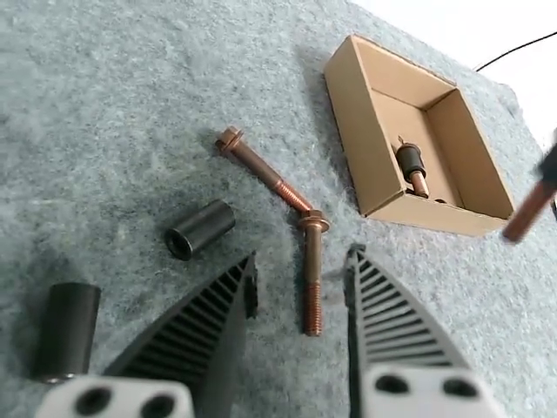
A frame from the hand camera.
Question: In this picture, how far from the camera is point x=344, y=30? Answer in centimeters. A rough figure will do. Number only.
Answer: 42

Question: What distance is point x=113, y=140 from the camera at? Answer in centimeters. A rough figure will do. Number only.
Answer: 20

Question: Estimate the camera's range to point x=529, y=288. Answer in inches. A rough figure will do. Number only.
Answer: 14

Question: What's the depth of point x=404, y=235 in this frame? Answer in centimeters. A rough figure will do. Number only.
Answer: 30

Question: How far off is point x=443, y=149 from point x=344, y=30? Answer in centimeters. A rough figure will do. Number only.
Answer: 16

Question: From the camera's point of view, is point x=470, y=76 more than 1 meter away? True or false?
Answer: false

